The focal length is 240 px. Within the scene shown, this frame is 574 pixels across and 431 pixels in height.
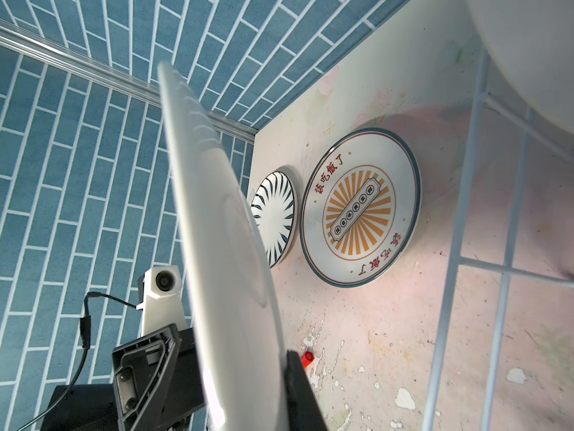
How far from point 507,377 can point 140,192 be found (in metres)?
0.705

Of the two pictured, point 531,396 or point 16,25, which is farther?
point 16,25

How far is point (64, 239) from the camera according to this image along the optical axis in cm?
50.8

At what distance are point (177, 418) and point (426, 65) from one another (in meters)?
0.419

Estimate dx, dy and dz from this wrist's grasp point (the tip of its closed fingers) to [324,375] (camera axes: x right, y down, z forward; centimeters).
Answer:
(5.9, 15.8, 24.7)

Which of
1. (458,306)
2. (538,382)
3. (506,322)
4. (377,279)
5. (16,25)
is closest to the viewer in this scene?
(538,382)

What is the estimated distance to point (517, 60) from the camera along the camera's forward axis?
0.117 metres

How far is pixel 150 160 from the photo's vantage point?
62.3 centimetres

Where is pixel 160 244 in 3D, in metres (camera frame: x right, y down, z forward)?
(-0.334, 0.072, 0.615)

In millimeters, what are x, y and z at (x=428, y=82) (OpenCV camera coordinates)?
(164, -144, 300)

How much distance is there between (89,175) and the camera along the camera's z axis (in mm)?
546

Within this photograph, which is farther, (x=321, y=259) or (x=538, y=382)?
(x=321, y=259)

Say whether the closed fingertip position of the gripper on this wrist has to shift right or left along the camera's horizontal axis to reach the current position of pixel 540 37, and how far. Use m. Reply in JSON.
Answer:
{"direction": "right", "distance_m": 0.115}

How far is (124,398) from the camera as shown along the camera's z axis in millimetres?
158

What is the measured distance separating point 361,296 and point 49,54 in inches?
30.66

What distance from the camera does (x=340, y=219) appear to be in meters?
0.357

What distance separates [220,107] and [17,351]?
69.2cm

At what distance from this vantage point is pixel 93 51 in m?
0.528

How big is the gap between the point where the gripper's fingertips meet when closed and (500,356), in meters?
0.213

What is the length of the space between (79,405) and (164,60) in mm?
590

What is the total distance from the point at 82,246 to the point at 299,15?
2.054 ft

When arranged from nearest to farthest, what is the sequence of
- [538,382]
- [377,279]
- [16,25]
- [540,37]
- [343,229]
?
[540,37] < [538,382] < [377,279] < [343,229] < [16,25]

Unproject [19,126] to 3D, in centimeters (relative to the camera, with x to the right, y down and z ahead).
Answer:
(-57.3, -17.7, 48.9)

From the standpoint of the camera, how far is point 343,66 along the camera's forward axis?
0.440m

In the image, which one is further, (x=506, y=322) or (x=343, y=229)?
(x=343, y=229)

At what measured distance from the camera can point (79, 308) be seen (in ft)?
1.670

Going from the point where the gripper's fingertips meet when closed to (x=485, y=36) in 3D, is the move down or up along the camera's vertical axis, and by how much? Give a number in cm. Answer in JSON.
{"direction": "up", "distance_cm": 12.9}
